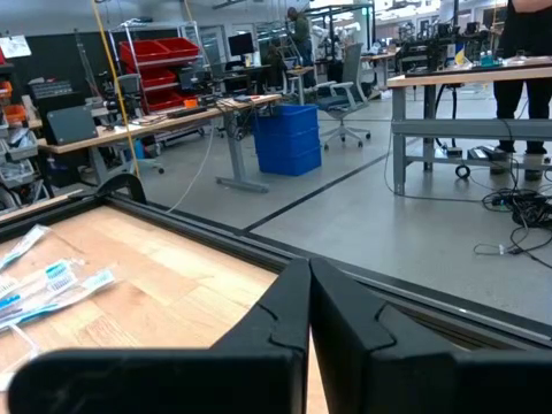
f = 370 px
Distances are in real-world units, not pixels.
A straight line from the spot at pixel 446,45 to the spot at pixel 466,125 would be 0.47 meters long.
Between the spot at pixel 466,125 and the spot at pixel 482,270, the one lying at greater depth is the spot at pixel 466,125.
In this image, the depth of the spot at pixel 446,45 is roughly 1.94 meters.
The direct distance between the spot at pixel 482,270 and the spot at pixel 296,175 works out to 1.89 meters.
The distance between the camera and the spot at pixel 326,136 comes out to 4.21 meters.
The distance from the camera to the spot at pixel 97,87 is 3.60 meters.
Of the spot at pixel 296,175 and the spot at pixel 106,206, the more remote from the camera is the spot at pixel 296,175.
